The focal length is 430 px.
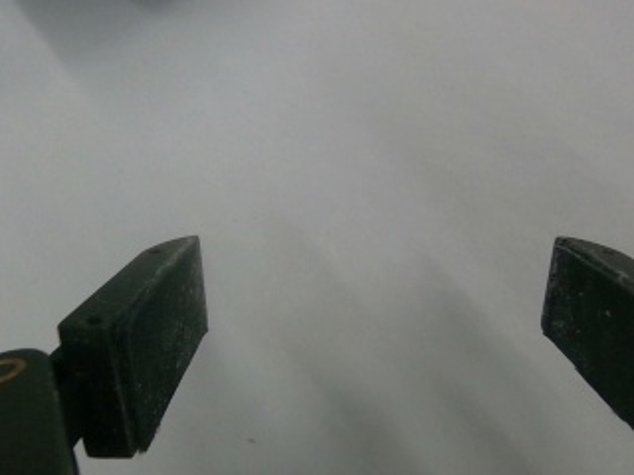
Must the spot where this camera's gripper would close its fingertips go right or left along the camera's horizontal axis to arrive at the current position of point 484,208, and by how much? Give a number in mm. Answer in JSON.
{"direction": "right", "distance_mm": 38}

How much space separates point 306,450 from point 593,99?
14.7 centimetres

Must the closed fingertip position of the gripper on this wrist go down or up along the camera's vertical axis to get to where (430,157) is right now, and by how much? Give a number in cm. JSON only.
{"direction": "up", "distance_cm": 3.3}

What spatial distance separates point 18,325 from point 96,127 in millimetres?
67

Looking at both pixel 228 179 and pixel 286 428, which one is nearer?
pixel 286 428

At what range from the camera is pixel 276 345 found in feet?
0.403

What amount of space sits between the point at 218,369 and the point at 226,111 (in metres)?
0.084

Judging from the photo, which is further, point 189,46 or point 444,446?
point 189,46

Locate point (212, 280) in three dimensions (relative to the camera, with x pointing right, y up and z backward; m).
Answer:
(-0.031, -0.013, -0.130)

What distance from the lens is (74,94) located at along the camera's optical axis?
0.153 m

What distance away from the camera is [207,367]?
12.2 cm

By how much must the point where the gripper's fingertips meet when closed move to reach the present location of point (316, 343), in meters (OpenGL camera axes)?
(-0.015, -0.024, -0.011)

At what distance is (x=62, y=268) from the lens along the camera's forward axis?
0.133 metres

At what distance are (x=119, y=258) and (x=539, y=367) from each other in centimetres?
12.7

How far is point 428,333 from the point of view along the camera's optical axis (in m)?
0.122

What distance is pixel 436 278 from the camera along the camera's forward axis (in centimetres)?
12.7

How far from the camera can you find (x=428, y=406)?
115 mm

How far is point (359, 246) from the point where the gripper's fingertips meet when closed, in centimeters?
2.0

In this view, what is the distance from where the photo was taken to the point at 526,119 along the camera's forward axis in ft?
0.468

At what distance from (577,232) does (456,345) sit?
54 millimetres

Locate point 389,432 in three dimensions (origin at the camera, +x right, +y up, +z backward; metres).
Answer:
(0.019, -0.052, -0.114)

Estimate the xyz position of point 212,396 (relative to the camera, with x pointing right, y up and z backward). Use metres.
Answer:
(-0.028, -0.044, -0.119)

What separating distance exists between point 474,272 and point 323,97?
0.077 meters

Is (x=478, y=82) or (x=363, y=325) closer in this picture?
(x=363, y=325)

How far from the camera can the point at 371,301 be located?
12.6 cm
